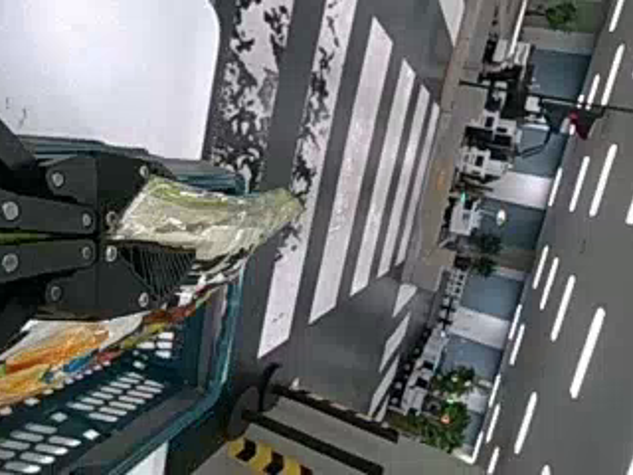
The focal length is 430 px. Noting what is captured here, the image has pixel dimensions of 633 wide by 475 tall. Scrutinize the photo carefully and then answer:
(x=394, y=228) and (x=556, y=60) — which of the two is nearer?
(x=394, y=228)

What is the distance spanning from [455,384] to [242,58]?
32.357ft

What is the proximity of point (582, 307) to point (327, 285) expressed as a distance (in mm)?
4882

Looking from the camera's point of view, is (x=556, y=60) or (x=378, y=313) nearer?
(x=378, y=313)

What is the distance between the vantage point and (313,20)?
2.14m

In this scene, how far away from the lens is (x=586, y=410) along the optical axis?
4889 millimetres

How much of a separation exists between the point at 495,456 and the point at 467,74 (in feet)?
27.33

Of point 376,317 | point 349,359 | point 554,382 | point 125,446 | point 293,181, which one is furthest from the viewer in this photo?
point 554,382

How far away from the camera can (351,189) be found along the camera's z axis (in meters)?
3.32

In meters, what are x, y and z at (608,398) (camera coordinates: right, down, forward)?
(3.046, 1.687, 4.348)

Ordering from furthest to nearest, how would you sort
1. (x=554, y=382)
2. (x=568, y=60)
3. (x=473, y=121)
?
(x=568, y=60)
(x=473, y=121)
(x=554, y=382)

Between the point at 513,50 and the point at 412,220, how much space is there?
4.02m

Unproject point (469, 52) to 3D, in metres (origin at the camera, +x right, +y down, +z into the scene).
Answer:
(2.158, -2.608, 5.929)

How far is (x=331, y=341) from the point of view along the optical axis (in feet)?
12.89

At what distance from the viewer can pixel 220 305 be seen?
34.6 cm

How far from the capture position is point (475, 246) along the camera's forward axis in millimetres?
12798

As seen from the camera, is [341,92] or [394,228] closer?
[341,92]

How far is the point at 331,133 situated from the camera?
106.41 inches

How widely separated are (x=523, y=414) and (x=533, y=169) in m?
7.23

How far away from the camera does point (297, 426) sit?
9.312 ft

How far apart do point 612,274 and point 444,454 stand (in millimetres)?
4028

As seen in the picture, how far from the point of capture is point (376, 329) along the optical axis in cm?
573.4

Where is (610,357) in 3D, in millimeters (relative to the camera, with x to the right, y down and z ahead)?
(3262, 1332, 4624)
